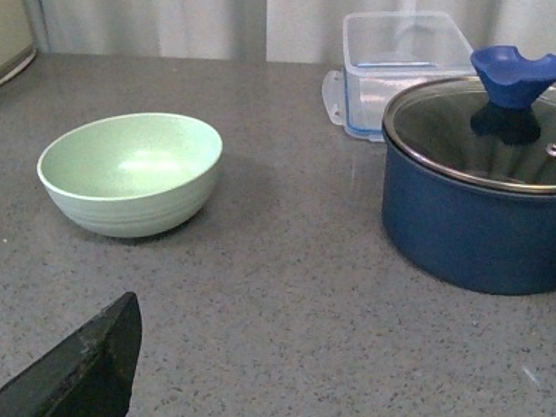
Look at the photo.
To place the green bowl located at <126, 175> at the horizontal centre of the image, should we move it left or right? Return JSON. Answer: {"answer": "right"}
Check this for me: is the green bowl located at <126, 175> narrower than 3.8 inches? Return JSON. Answer: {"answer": false}
